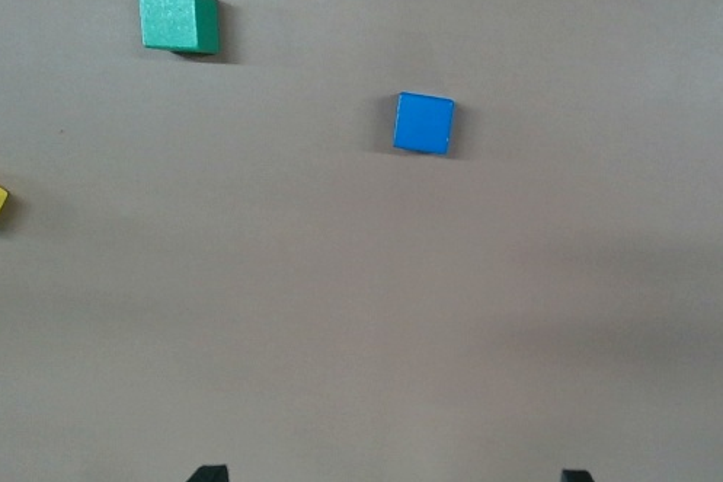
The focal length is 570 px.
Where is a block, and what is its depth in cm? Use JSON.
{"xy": [178, 16], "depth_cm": 47.9}
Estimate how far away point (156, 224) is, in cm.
58.5
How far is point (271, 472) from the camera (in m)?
0.68
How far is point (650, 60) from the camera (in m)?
0.54
